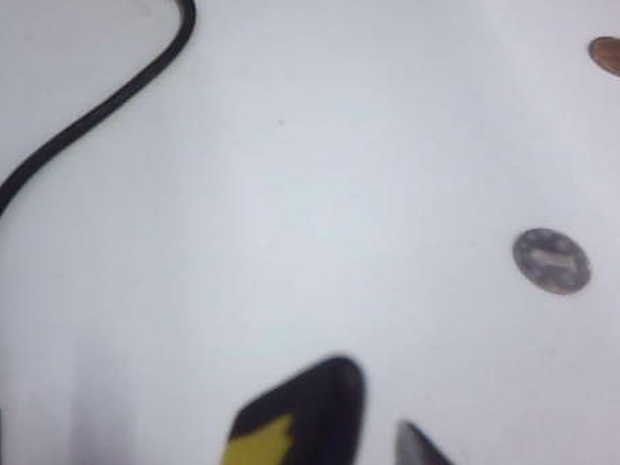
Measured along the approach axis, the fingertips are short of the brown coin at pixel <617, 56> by 0.14 m.
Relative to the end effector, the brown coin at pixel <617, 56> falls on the right.
